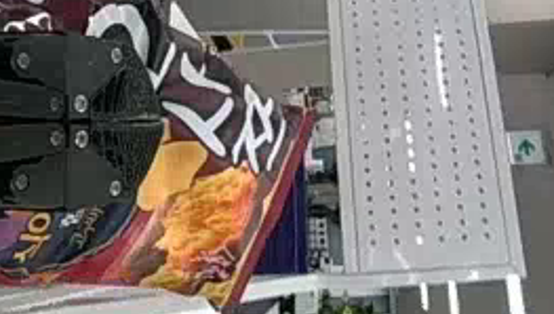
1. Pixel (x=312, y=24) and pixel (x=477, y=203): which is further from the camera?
Pixel (x=312, y=24)
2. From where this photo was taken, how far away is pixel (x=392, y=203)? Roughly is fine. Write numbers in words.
Twenty inches
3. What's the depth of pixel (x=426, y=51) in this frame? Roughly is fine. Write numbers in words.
Twenty-one inches
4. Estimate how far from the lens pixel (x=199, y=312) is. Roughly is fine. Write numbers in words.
Fifty-seven inches
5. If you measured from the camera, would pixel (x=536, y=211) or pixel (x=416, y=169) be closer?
Pixel (x=416, y=169)
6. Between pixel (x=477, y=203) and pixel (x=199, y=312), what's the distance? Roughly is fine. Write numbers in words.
Forty-five inches
